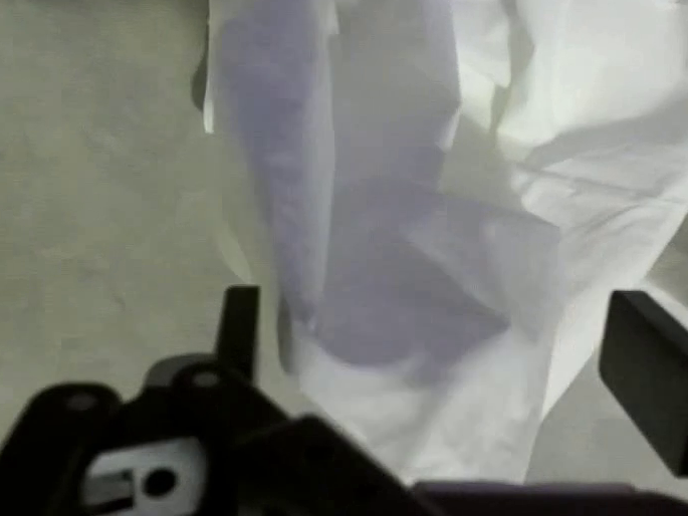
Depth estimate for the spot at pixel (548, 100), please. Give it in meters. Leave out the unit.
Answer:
0.267
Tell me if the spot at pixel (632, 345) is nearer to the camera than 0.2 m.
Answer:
Yes.
